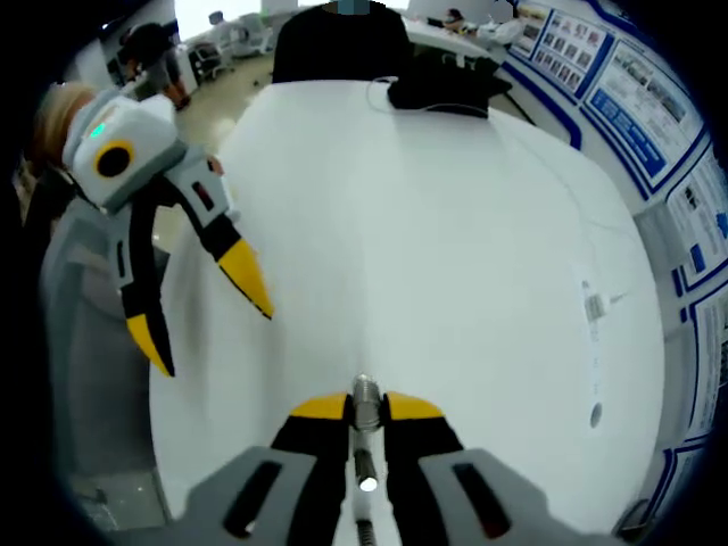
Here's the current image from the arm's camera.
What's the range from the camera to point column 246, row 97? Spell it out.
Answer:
One hundred fifty-six centimetres.
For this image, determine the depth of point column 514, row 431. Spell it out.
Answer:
Nineteen centimetres.
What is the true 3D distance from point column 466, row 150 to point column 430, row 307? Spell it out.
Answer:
Twenty-nine centimetres.
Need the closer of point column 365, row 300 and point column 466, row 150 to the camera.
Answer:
Point column 365, row 300.
